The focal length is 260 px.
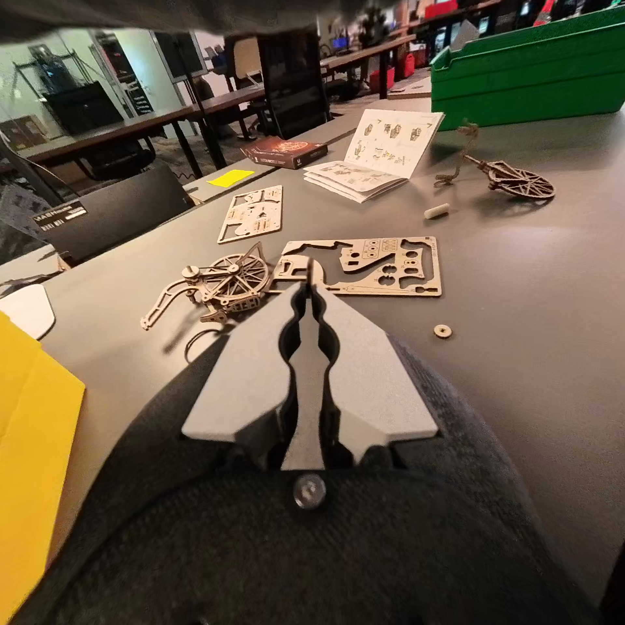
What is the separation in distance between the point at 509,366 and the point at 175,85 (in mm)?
6967

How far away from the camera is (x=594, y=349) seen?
16.4cm

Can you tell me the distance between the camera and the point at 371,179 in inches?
15.07

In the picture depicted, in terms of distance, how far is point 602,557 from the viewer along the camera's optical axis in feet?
0.347

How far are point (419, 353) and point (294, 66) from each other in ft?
7.711

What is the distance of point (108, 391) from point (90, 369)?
1.74 inches

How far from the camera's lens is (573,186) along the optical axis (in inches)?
11.37

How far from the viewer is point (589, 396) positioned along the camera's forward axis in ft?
0.479

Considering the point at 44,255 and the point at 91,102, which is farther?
the point at 91,102

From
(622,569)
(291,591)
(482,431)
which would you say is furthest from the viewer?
(622,569)

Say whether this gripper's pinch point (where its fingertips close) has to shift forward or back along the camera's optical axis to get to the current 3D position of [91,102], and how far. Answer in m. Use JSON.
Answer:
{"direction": "forward", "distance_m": 2.120}

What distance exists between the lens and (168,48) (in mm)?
1569

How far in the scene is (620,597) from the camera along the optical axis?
98mm

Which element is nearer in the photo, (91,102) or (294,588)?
(294,588)

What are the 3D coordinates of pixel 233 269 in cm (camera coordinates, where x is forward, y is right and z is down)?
(26.9, -8.1, -4.5)

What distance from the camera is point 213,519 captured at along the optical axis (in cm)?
4.6

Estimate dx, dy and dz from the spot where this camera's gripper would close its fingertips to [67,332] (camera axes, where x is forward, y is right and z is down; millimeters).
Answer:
(138, -272, 37)

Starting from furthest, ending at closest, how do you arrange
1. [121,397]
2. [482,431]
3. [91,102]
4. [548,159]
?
[91,102] > [548,159] > [121,397] > [482,431]

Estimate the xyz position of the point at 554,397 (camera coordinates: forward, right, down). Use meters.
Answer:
(0.149, 0.138, 0.048)

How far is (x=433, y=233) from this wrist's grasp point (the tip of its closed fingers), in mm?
196

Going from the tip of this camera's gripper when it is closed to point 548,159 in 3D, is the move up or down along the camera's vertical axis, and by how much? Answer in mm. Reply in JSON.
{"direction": "up", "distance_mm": 186}

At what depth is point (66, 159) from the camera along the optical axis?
1943mm

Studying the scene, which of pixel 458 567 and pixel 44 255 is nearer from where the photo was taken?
pixel 458 567

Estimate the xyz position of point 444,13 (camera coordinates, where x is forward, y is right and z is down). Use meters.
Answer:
(3.237, 1.629, -3.694)

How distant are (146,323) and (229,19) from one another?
0.710ft

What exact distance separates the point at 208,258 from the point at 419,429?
335 mm

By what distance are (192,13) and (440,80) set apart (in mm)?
489
